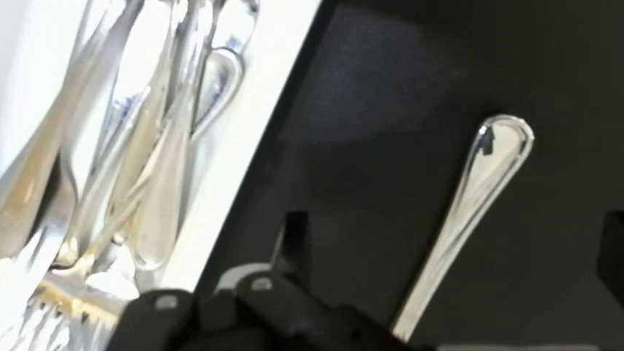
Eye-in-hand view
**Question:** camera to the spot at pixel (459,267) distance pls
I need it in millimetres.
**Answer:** 231 millimetres.

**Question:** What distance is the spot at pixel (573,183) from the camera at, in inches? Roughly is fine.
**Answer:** 9 inches.

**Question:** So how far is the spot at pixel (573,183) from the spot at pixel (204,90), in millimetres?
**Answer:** 154 millimetres.

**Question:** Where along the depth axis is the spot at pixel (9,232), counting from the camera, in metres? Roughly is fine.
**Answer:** 0.22 metres.

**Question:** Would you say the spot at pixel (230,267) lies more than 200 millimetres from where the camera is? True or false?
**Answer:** True.

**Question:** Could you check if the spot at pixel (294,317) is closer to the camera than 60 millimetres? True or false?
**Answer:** False.

